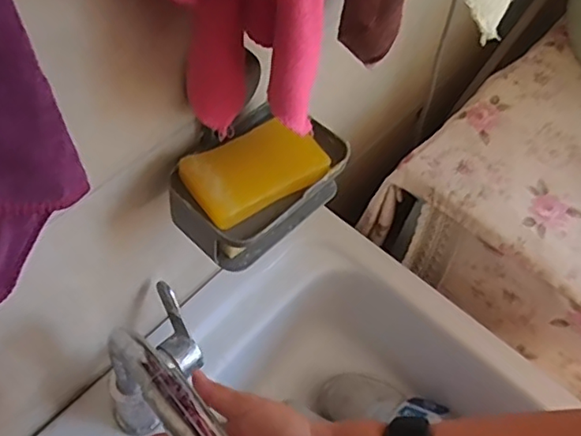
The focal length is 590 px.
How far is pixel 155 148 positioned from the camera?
43.3 centimetres

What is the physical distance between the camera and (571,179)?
0.677 m

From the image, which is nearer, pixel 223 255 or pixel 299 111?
pixel 299 111

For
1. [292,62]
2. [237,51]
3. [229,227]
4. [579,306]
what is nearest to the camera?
[292,62]

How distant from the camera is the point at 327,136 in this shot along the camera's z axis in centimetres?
47.9

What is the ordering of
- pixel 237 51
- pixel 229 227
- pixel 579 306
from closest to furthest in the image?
pixel 237 51 < pixel 229 227 < pixel 579 306

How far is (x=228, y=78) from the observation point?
0.360 meters

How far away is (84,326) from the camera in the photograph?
0.513 m

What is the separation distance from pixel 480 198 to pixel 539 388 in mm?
210

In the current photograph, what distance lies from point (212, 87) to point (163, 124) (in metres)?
0.079

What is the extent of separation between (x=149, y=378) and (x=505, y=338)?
47.6 cm

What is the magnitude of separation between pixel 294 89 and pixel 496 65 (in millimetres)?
706

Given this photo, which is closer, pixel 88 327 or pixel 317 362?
pixel 88 327

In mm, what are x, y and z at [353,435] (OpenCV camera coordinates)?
(40, 139, 378)

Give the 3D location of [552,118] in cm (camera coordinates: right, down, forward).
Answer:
(31.2, -12.0, 72.5)

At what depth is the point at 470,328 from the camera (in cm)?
66.6

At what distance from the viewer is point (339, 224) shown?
708mm

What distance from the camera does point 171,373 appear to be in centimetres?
38.3

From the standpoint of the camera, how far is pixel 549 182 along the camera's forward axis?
2.212 ft

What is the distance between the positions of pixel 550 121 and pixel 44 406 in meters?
0.645

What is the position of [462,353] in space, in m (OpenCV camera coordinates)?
(0.188, 0.149, 0.659)

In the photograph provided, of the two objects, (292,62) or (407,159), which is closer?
(292,62)

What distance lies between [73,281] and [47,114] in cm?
28.2
